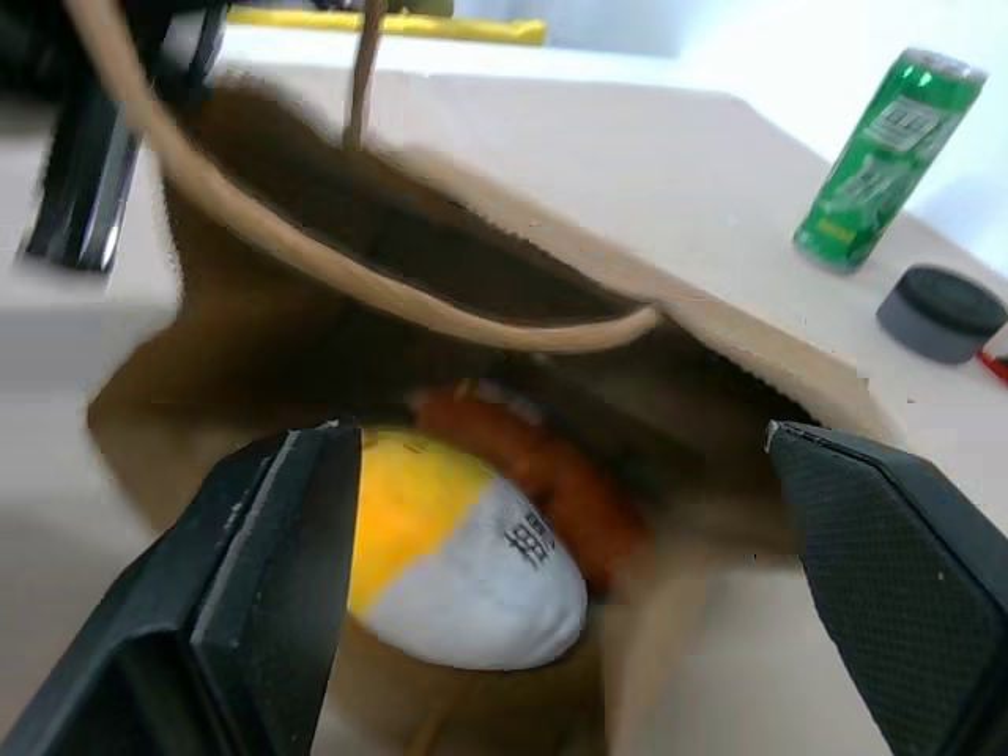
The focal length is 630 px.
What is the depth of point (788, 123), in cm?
65.0
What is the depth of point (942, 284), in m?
0.394
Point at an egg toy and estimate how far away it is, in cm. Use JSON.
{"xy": [448, 556], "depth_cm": 17.1}
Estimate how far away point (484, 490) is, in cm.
19.1
